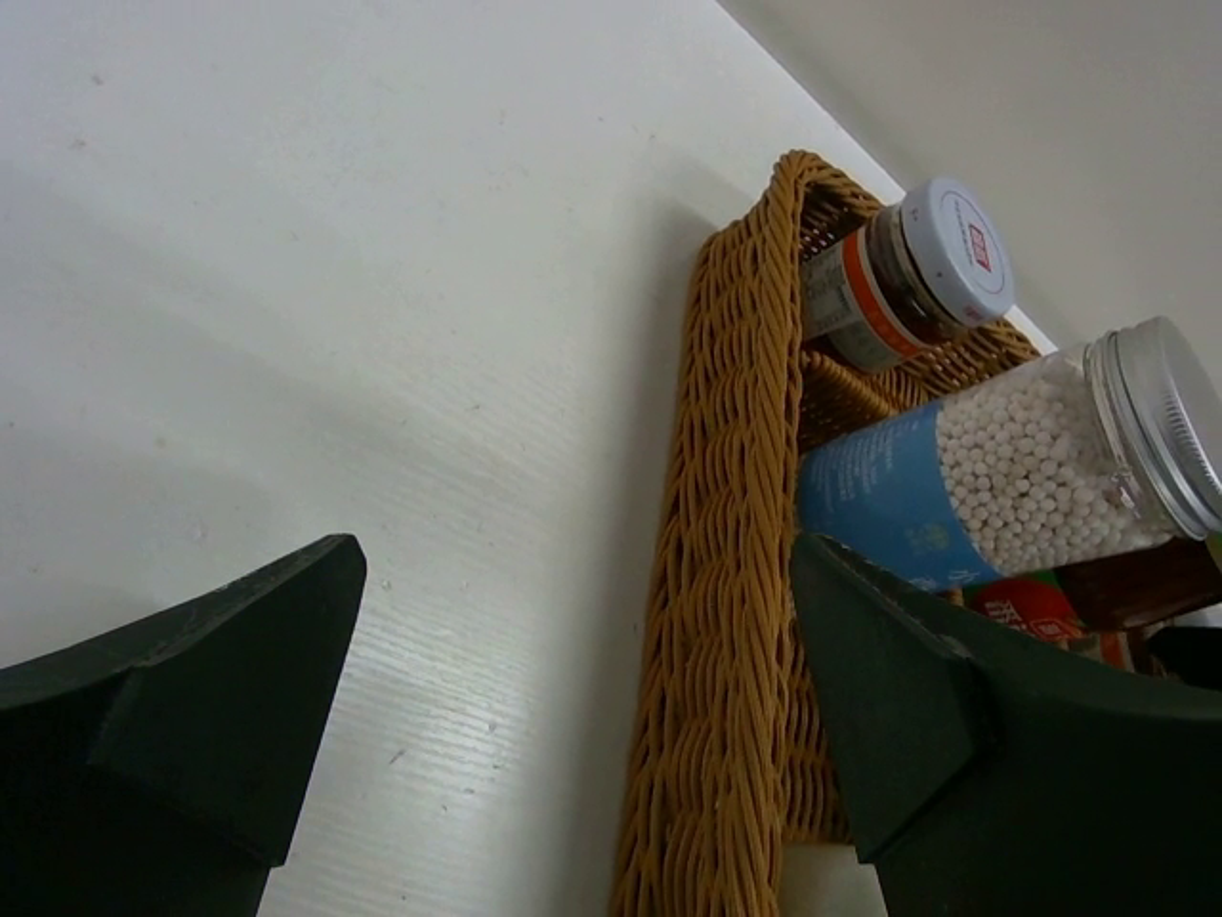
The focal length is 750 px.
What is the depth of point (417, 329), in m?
0.244
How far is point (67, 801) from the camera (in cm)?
6.9
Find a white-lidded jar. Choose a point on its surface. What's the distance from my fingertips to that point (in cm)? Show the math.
Where the fingertips would meet: pixel (573, 552), depth ~ 14.9 cm
White-lidded jar: pixel (1079, 457), depth ~ 18.9 cm
Forward = object depth - fingertip depth = 18.9 - 14.9 = 4.0 cm
Right of the fingertips ~ 12.8 cm
Down from the fingertips ~ -2.0 cm
Total distance = sqrt(forward**2 + right**2 + down**2) = sqrt(4.0**2 + 12.8**2 + (-2.0)**2) = 13.6 cm
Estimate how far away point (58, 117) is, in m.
0.198
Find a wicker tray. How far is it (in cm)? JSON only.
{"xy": [732, 778], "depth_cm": 19.0}
